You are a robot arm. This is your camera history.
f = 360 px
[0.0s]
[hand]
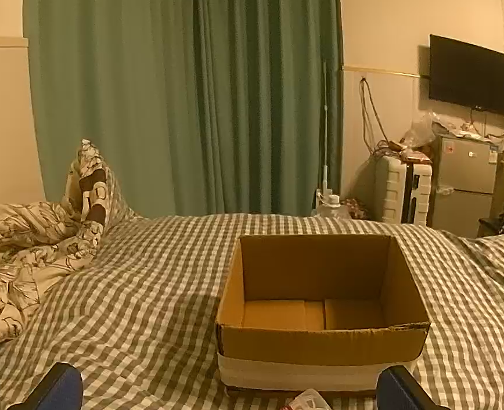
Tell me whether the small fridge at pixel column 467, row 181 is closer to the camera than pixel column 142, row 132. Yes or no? No
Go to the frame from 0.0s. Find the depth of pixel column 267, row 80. 2.239 metres
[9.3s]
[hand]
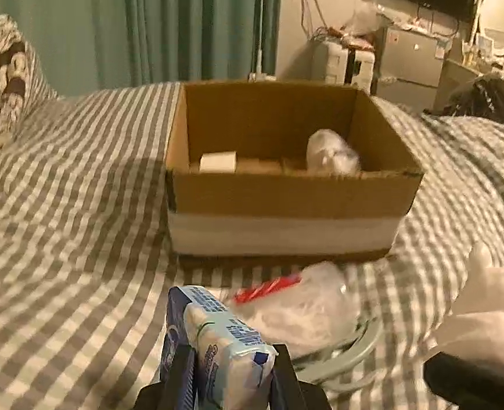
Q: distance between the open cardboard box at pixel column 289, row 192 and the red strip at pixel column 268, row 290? 0.076 metres
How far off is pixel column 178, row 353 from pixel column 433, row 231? 0.354 metres
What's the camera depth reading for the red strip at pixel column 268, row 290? 0.247 metres
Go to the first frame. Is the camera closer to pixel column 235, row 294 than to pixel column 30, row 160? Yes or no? Yes
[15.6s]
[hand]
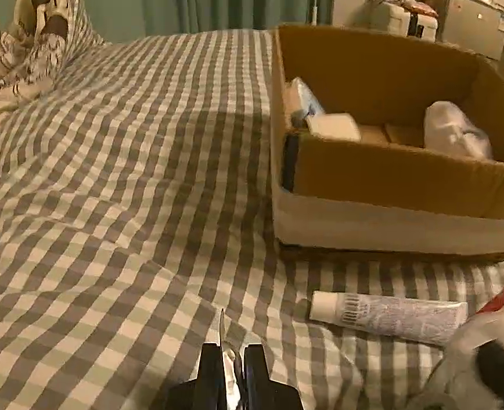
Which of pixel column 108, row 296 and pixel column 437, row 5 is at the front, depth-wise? Pixel column 108, row 296
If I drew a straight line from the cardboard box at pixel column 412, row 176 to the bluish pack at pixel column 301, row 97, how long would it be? 0.121 metres
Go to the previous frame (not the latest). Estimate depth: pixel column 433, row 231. 0.373 metres
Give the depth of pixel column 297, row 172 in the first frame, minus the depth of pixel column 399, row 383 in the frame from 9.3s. 2.169 metres
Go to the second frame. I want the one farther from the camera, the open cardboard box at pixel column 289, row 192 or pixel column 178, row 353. The open cardboard box at pixel column 289, row 192
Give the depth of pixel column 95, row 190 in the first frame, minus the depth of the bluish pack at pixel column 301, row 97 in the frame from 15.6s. 0.355 metres
